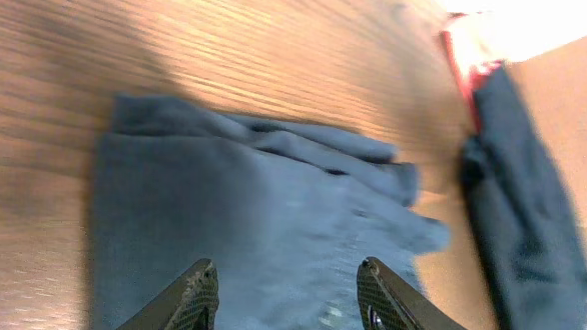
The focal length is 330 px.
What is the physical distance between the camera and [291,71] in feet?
0.943

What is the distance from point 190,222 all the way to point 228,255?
0.099 feet

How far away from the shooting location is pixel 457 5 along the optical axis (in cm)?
55.9

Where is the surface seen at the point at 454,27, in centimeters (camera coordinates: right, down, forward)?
(27.0, -23.2, 54.4)

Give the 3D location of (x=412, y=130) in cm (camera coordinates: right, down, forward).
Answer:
(14.6, -4.3, 40.2)

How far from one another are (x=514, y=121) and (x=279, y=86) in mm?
502

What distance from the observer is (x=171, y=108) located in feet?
0.647

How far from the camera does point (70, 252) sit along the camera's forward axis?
0.160 metres

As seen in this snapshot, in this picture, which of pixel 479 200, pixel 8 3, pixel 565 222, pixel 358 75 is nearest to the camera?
pixel 8 3

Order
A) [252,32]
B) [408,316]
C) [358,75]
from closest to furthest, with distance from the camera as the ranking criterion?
[408,316], [252,32], [358,75]

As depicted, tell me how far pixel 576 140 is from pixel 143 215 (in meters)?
0.880

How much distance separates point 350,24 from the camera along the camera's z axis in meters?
0.362

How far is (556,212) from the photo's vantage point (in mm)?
548

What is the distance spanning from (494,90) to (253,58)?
1.545 ft

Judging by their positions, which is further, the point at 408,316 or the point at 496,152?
the point at 496,152

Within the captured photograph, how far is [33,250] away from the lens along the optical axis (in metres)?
0.151

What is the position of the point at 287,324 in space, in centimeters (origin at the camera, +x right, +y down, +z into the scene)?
(-0.4, 10.7, 21.9)

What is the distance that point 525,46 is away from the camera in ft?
2.349

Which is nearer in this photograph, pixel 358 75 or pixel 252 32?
pixel 252 32

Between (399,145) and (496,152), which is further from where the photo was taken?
(496,152)

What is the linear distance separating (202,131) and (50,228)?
9.3 centimetres

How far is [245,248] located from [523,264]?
1.433 feet

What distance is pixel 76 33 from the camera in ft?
0.594
